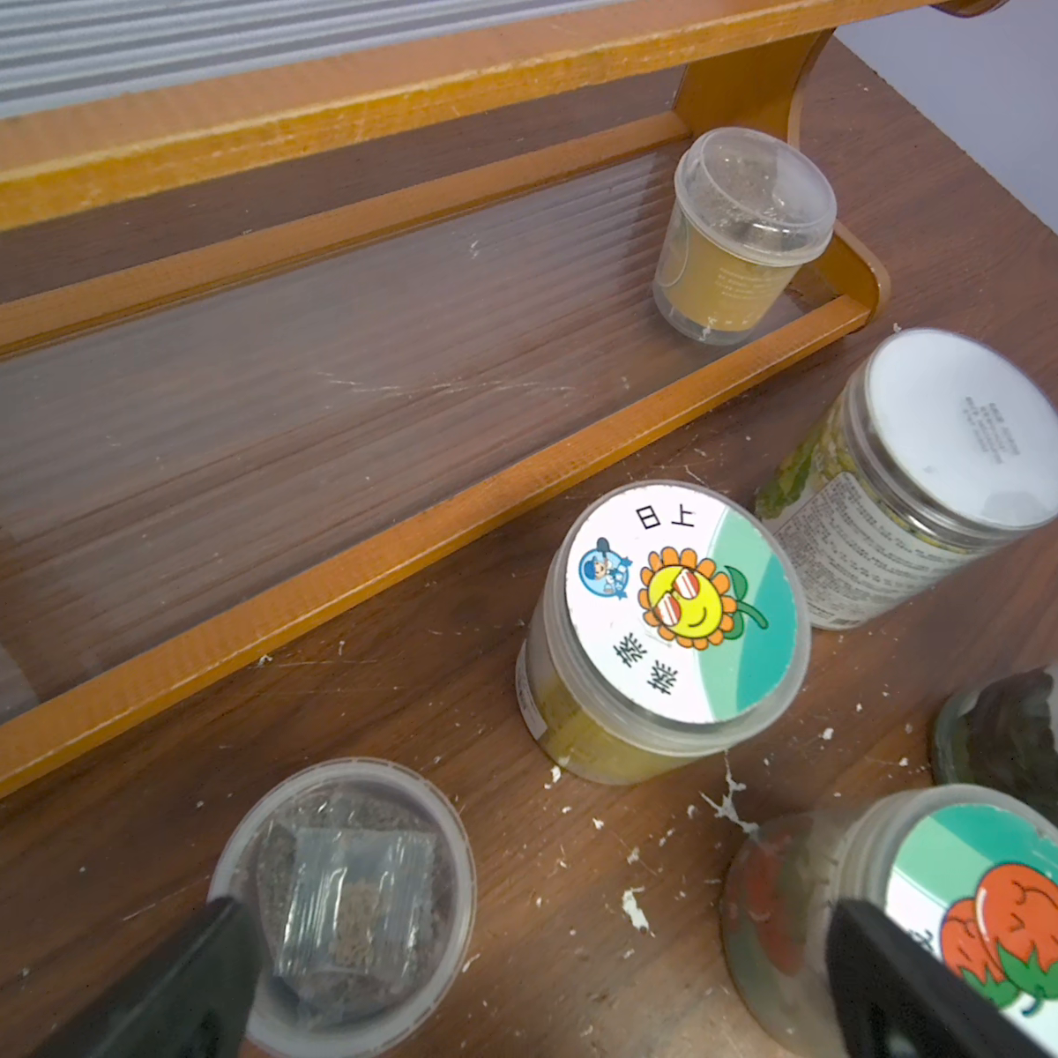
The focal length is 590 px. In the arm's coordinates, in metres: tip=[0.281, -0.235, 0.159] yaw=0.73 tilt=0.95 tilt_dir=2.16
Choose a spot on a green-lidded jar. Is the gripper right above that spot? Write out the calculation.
Green-lidded jar: pixel (665, 655)
Spot straight below the gripper: (479, 904)
Error right in the picture: about 0.050 m
Error up in the picture: about 0.061 m
Picture right, in the arm's axes = (cos(yaw), sin(yaw)) = (cos(0.73), sin(0.73)) = (0.745, 0.667)
Picture up, in the arm's axes = (-sin(yaw), cos(yaw)) = (-0.667, 0.745)
Move = error right * picture right + error up * picture up = 0.050 * (0.745, 0.667) + 0.061 * (-0.667, 0.745) = (-0.003, 0.079) m
Target = tip + move = (0.281, -0.235) + (-0.003, 0.079) = (0.278, -0.156) m
Distance to move = sqrt((-0.003)^2 + 0.079^2) = 0.079 m
Lined up (within 0.02 m)? 0.079 >= 0.02, so no
